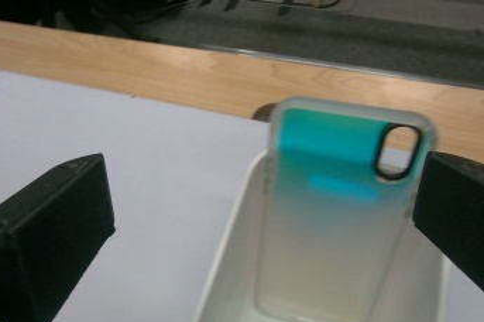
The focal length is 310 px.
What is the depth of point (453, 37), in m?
1.183
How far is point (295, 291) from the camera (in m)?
0.192
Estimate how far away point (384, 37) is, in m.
1.230
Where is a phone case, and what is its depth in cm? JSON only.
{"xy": [337, 215], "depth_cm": 15.8}
